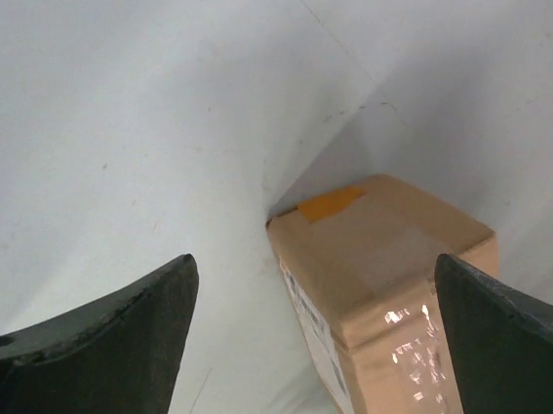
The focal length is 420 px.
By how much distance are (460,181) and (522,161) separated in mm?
73

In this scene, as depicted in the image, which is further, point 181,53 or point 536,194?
point 536,194

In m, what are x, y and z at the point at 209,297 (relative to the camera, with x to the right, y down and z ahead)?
(-0.046, 0.064, 0.301)

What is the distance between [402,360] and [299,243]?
90 mm

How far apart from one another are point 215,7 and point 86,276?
17.4 centimetres

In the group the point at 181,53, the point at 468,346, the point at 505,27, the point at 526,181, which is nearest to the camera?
the point at 468,346

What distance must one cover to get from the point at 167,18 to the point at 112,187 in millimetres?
98

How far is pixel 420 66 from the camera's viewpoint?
29.2 cm

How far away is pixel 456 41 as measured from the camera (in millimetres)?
294

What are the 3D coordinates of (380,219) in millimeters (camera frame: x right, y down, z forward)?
(64, 8, 252)

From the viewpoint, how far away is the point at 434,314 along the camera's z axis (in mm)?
207

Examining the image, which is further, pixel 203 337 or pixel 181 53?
pixel 203 337

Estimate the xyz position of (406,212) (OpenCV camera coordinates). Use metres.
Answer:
(0.080, 0.004, 0.250)

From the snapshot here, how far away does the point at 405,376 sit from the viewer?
0.717 ft

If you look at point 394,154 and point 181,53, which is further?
point 394,154

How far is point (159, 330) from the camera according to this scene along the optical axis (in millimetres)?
117

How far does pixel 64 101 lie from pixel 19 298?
4.63 inches

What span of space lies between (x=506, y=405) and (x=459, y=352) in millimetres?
30

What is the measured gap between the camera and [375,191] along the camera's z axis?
28.6 cm

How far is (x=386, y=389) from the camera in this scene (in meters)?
0.217

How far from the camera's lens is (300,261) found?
24.5 cm

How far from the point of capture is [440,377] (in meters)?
0.228

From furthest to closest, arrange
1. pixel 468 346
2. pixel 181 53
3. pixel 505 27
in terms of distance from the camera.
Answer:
pixel 505 27 → pixel 181 53 → pixel 468 346
